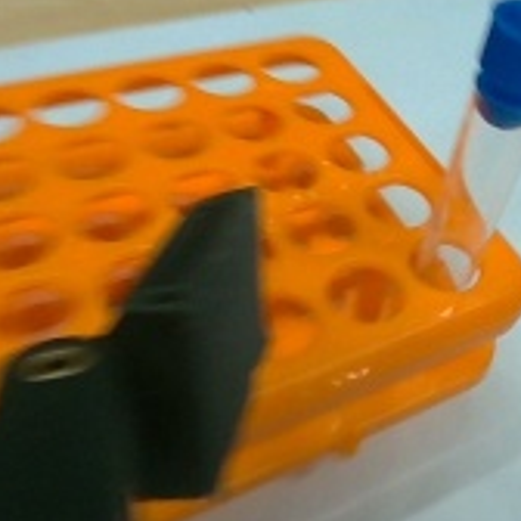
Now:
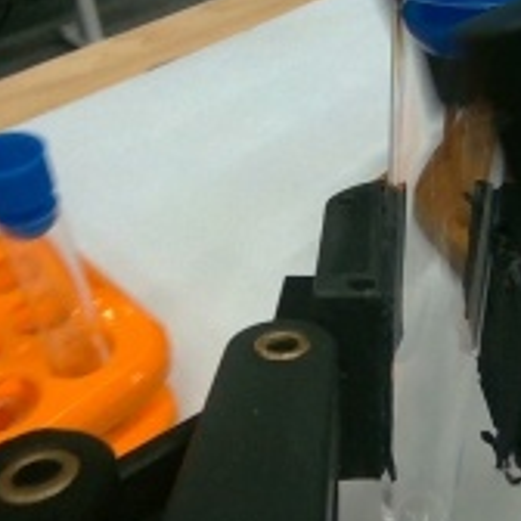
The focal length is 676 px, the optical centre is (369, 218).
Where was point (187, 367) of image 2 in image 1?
hidden
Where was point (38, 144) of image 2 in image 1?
out of view
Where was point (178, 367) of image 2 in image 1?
hidden
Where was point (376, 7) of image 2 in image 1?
out of view
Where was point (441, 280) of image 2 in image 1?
out of view
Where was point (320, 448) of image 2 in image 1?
on the gripper
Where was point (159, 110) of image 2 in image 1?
[457, 24]
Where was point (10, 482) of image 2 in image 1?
on the gripper
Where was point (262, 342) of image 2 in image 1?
on the gripper
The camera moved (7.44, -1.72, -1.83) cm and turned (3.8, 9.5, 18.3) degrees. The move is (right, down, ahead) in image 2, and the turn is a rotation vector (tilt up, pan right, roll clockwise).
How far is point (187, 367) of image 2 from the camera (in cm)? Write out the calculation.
Match in image 1: hidden, so can't triangulate
Depth by eye ≈ 24.1 cm
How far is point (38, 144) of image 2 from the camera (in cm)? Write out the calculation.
Match in image 1: out of view, so can't triangulate
Depth by eye ≈ 14.3 cm
